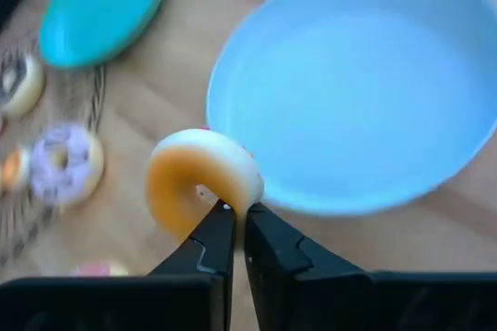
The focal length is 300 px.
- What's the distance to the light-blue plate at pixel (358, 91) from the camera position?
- roughly 20.4cm
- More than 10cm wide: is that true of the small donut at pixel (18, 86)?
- no
